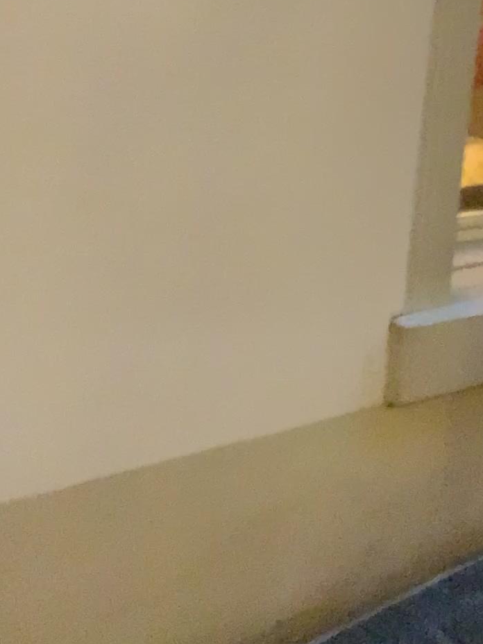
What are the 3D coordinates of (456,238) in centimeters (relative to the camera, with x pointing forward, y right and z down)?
(236, 46, -18)

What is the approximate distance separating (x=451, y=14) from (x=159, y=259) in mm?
700

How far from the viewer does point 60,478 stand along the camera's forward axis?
1663mm

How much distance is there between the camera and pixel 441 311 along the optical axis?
209 centimetres

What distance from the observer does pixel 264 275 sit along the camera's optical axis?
1802 millimetres

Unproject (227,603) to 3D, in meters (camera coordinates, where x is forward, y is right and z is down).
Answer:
(1.94, -0.02, 0.47)

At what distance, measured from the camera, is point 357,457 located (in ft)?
6.72

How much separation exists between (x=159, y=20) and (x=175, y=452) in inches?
26.6

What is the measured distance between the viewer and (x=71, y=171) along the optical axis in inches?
60.5

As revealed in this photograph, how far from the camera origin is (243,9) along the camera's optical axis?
163 cm

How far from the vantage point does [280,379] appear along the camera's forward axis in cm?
188

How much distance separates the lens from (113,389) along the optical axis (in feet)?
5.51

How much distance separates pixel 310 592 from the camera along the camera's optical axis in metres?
2.07

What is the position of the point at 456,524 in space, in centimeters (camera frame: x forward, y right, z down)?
(228, 43, 40)
